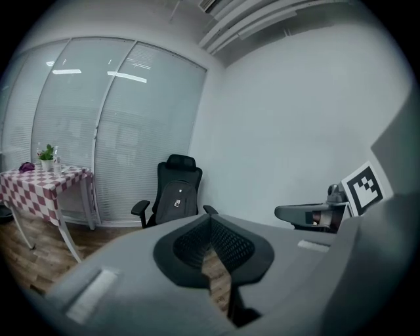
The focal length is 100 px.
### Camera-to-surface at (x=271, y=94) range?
0.731 metres

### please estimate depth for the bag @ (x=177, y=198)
0.892 metres

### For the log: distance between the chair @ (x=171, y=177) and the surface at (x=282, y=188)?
1.094 metres

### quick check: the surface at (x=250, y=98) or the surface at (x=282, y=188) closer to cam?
the surface at (x=282, y=188)

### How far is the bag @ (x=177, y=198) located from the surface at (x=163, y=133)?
0.766 metres

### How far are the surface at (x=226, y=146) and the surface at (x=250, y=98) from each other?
0.614 metres

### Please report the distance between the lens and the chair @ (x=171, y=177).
1.100 metres

